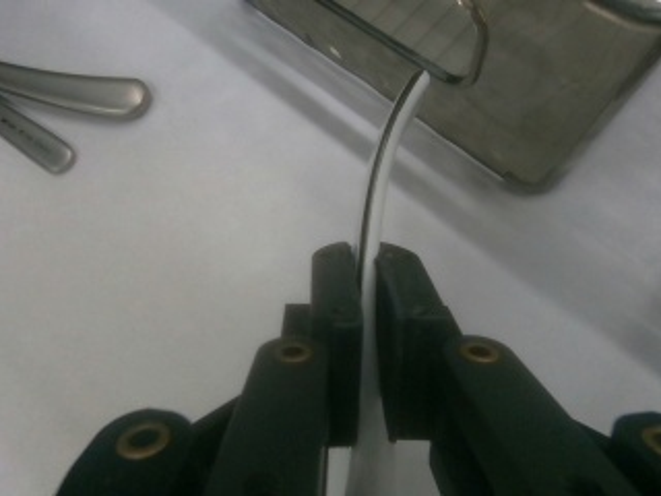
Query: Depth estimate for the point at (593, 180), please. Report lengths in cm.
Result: 14.8 centimeters.
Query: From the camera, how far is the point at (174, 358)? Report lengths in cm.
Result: 14.8 centimeters.
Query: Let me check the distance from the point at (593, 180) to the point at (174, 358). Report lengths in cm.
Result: 15.0 centimeters.
